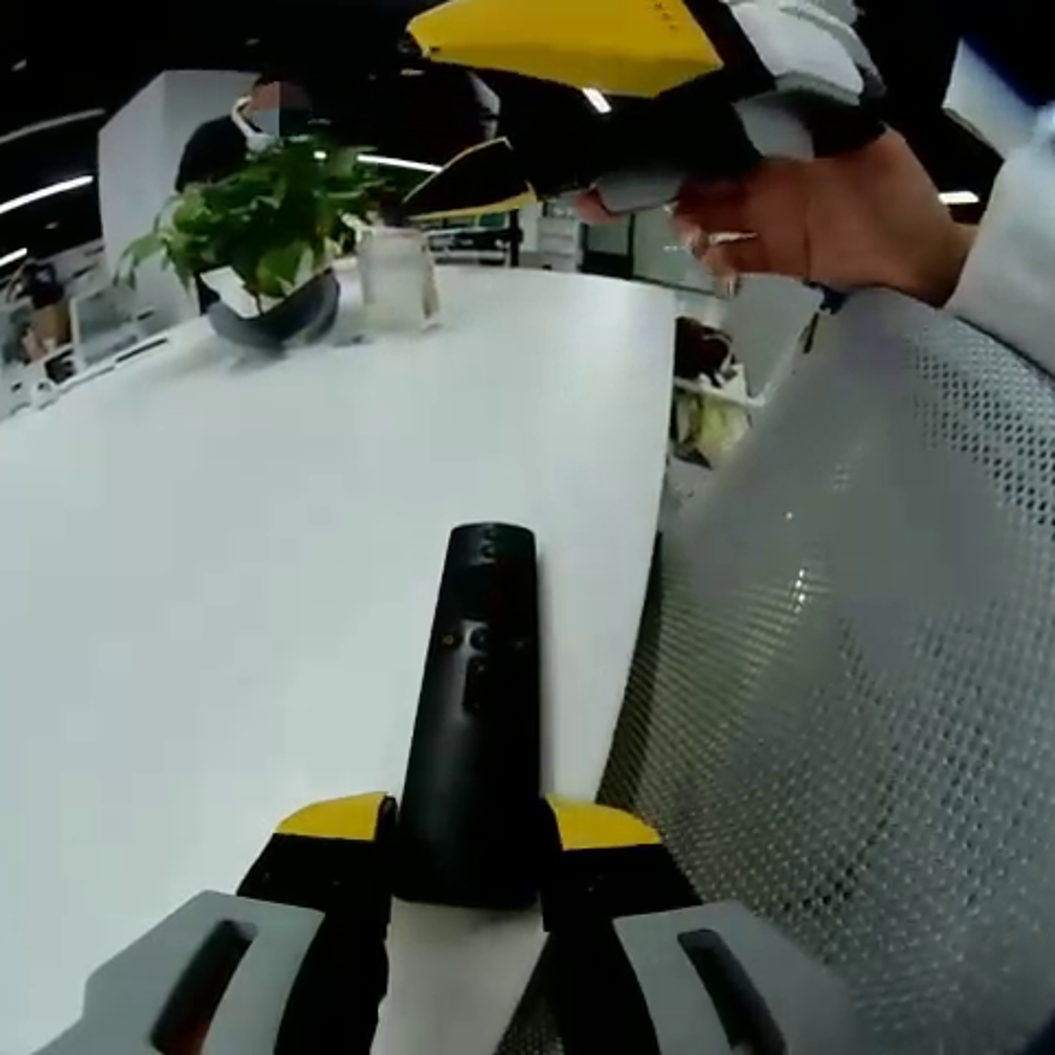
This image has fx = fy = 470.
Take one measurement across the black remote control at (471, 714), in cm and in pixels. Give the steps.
Actual span ≈ 3.3 cm
Edge pixels: (417, 713), (538, 716)
Span in pixels = sqrt((538 - 417)^2 + (716 - 713)^2) = 121 px
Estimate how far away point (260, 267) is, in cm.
46.9
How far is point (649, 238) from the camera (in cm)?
405.2
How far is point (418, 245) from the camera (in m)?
0.47
